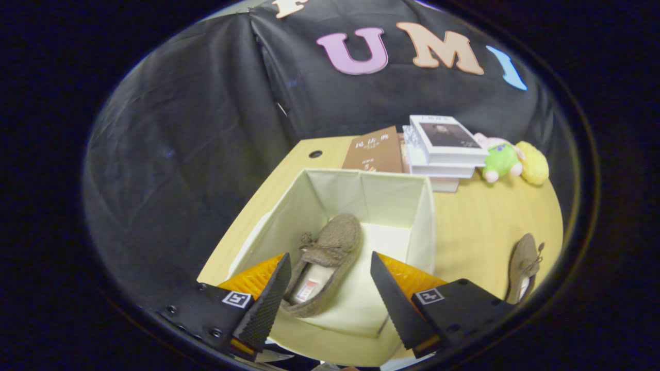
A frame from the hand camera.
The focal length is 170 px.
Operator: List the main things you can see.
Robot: I can see two brown shoes, a cream-colored bin, a wooden table, some boxes or books, plush toys, black fabric, colorful letters and two gripper jaws.
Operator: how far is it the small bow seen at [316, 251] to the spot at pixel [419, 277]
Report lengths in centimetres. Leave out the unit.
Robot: 19.0
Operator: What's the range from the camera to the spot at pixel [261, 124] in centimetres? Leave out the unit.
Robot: 68.0
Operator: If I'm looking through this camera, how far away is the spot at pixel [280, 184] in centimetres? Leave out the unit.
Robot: 57.3
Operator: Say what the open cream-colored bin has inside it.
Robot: A fuzzy brown shoe is in the bin.
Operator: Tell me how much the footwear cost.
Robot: I can't tell what it cost from the photo.
